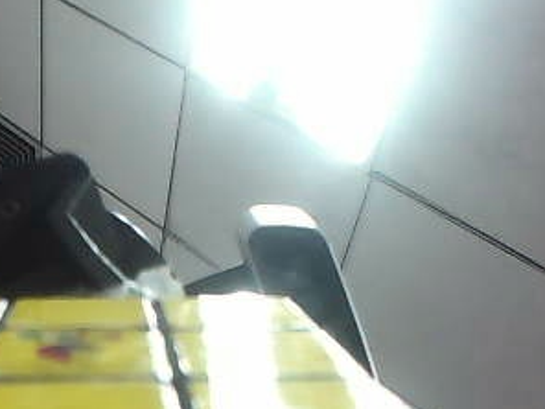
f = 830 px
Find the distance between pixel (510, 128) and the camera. 5.6 feet.
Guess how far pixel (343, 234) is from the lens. 6.9 feet.
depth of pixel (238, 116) 7.0 feet.
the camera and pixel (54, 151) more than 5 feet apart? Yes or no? Yes.
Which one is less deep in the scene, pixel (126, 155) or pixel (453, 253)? Pixel (453, 253).
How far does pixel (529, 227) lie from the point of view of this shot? 5.9 feet.
